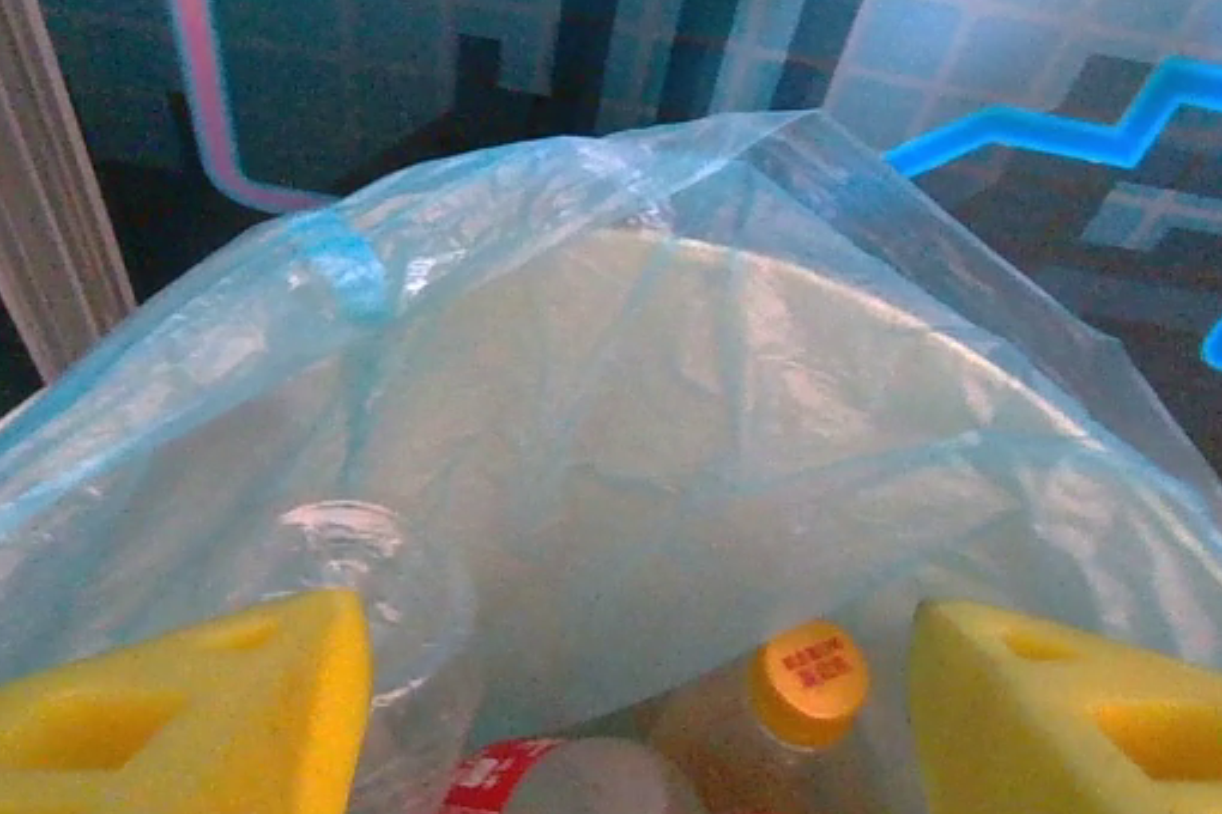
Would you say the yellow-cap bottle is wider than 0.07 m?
no
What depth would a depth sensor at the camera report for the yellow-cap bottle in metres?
0.247 m
